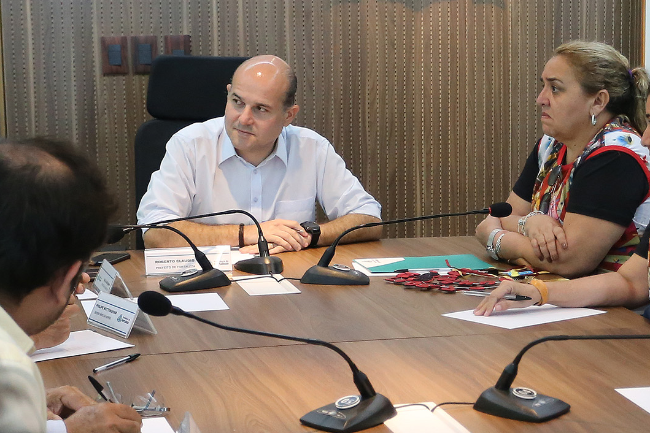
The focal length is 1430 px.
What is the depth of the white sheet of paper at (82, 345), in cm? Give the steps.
Edges: (33, 360), (133, 345)
Physical size ≈ 22.0 cm
Size in the image = sqrt((133 - 33)^2 + (360 - 345)^2) = 101 px
Distance = focal length * physical size / size in the image = 1430 * 22.0 / 101 = 311.5 cm
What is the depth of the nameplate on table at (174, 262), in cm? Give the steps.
Edges: (144, 268), (198, 265)
Physical size ≈ 15.5 cm
Size in the image = sqrt((198 - 144)^2 + (268 - 265)^2) = 54 px
Distance = focal length * physical size / size in the image = 1430 * 15.5 / 54 = 410.5 cm
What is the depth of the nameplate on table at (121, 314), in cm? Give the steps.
Edges: (85, 308), (155, 329)
Physical size ≈ 16.6 cm
Size in the image = sqrt((155 - 85)^2 + (329 - 308)^2) = 73 px
Distance = focal length * physical size / size in the image = 1430 * 16.6 / 73 = 325.2 cm
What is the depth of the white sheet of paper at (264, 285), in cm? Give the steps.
Edges: (235, 278), (301, 291)
Physical size ≈ 18.2 cm
Size in the image = sqrt((301 - 235)^2 + (291 - 278)^2) = 67 px
Distance = focal length * physical size / size in the image = 1430 * 18.2 / 67 = 388.4 cm
